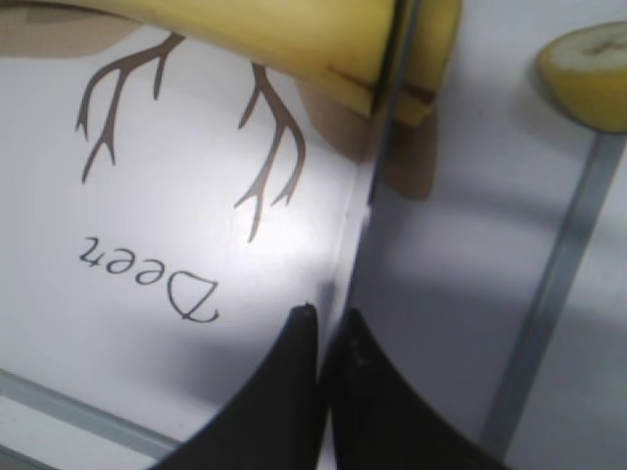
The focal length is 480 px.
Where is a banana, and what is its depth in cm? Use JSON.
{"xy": [582, 66], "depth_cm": 11.7}
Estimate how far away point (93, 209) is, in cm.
14.5
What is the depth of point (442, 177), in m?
0.134
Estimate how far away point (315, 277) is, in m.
0.140
